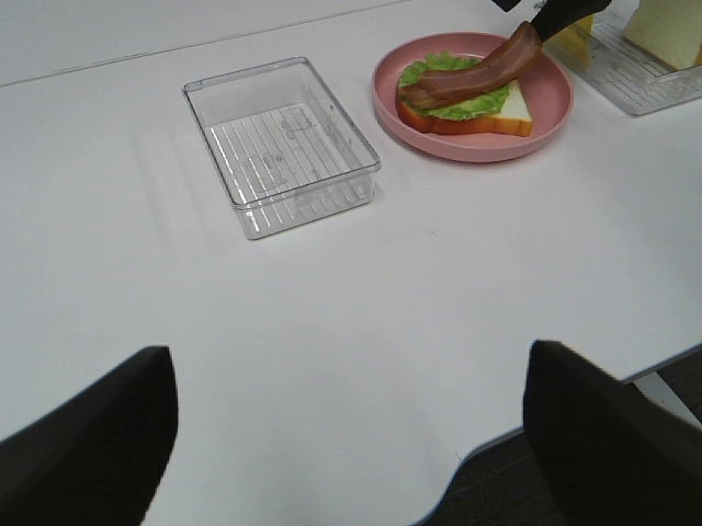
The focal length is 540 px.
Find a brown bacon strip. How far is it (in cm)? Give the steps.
Pixel: (440, 88)
Edges: (412, 105), (540, 39)
Size in the image = √((540 − 412)² + (105 − 39)²) = 144 px
Physical size ≈ 14.9 cm
Distance from the camera = focal length × physical size ÷ size in the image = 540 × 14.9 ÷ 144 = 55.9 cm
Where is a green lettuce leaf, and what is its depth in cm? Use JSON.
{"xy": [486, 104], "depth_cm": 55.5}
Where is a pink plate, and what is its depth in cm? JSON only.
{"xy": [546, 88], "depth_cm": 58.9}
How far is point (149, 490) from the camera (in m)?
0.106
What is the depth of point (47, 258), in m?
0.459
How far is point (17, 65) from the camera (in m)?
0.652
